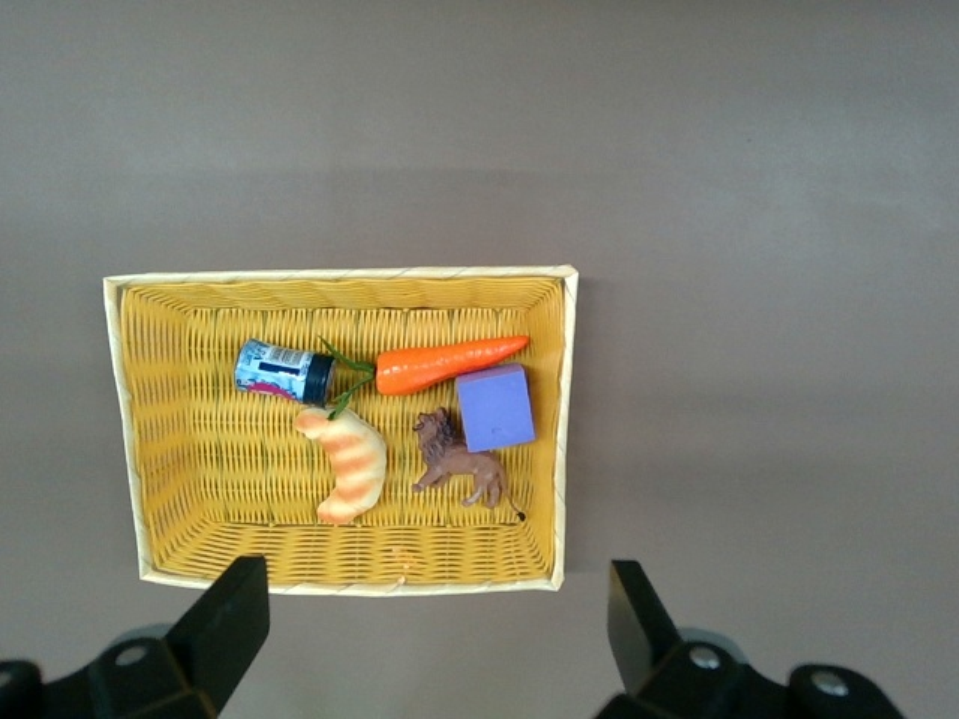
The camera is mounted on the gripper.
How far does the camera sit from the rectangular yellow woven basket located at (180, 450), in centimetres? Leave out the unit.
55.4
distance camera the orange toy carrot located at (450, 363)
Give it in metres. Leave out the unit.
0.522
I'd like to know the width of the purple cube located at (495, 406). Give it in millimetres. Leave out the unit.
61
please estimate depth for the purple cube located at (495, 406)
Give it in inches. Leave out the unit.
19.5
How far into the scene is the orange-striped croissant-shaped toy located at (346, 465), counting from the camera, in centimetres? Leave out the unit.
52.6
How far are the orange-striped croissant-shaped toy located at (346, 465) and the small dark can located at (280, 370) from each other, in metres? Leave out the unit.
0.103
